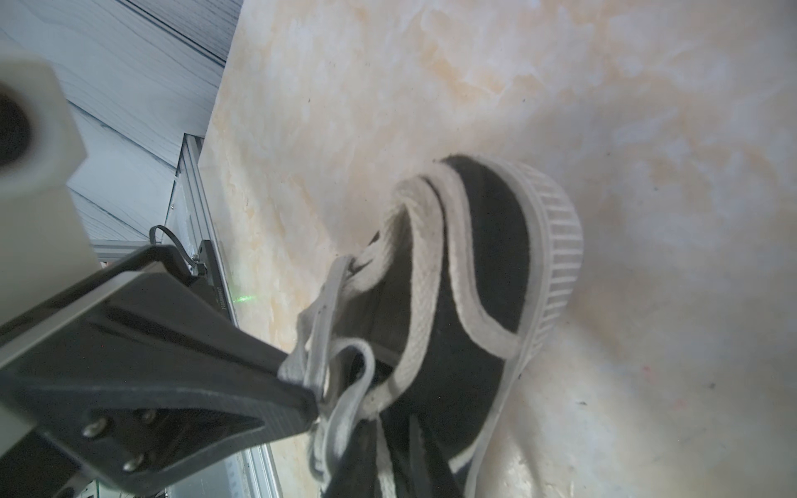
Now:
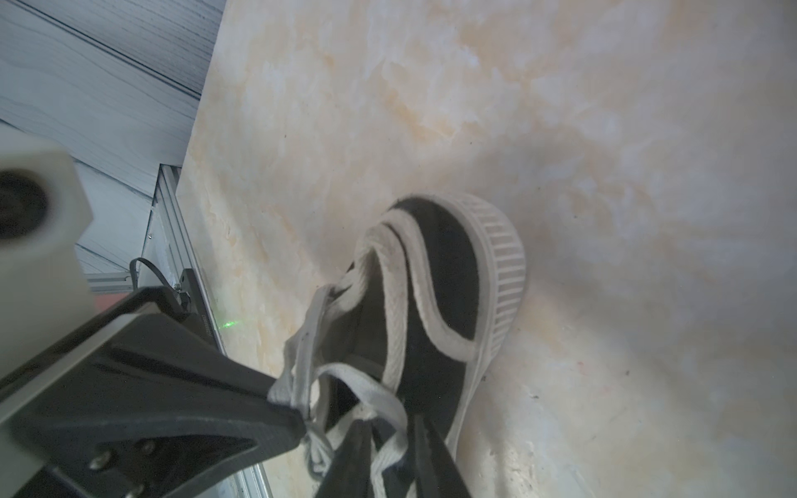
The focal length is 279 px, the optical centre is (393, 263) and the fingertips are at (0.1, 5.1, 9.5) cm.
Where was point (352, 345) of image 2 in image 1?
[369, 328]
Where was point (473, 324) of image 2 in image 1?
[517, 314]
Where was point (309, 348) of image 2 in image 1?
[327, 322]
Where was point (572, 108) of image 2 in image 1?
[663, 52]
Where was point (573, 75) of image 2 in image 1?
[668, 10]
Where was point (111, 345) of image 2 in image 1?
[109, 303]
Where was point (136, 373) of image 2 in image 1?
[135, 337]
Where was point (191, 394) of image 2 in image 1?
[194, 364]
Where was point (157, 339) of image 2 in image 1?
[160, 301]
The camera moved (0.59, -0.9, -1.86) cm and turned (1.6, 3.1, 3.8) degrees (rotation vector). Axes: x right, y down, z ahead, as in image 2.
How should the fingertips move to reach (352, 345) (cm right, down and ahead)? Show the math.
Same point in image 1: (369, 328)
Lens distortion: small, but non-square pixels can throw off triangulation
Depth ≈ 11.6 cm
Right of the camera ≈ -1.7 cm
Down from the camera ≈ 3.1 cm
Offset = (right, down, depth) − fingertips = (-1.7, 3.1, 11.6) − (0.1, 5.1, 9.5) = (-1.8, -2.0, 2.1) cm
Is that point where the fingertips would close? no
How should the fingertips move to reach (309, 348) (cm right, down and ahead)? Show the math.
Same point in image 1: (327, 322)
Lens distortion: small, but non-square pixels can throw off triangulation
Depth ≈ 10.5 cm
Right of the camera ≈ -3.1 cm
Down from the camera ≈ 3.0 cm
Offset = (right, down, depth) − fingertips = (-3.1, 3.0, 10.5) − (0.1, 5.1, 9.5) = (-3.2, -2.1, 1.0) cm
Is that point where the fingertips would close? no
